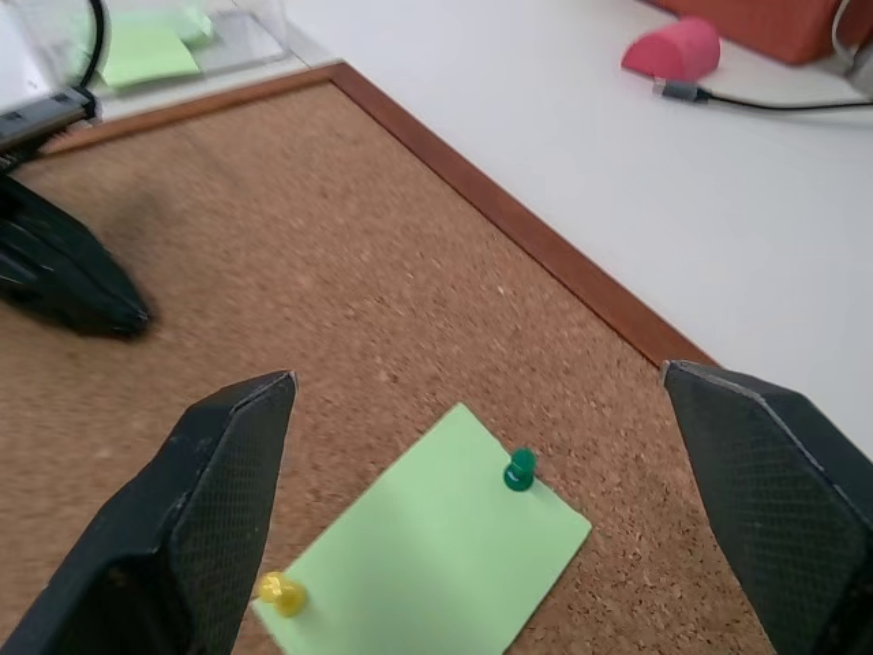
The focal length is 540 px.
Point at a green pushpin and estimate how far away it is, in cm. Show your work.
Pixel: (520, 472)
Edges: (511, 490), (531, 451)
Apparent size = √((531 − 511)² + (490 − 451)²) = 44 px
Real size ≈ 1.2 cm
Distance = focal length × real size ÷ apparent size = 540 × 1.2 ÷ 44 = 14.7 cm
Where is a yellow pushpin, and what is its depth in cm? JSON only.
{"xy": [280, 592], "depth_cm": 12.2}
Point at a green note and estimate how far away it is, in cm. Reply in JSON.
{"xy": [430, 526], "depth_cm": 14.3}
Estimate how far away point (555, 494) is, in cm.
15.0
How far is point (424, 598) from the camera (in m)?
0.131
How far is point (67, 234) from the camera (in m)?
0.179
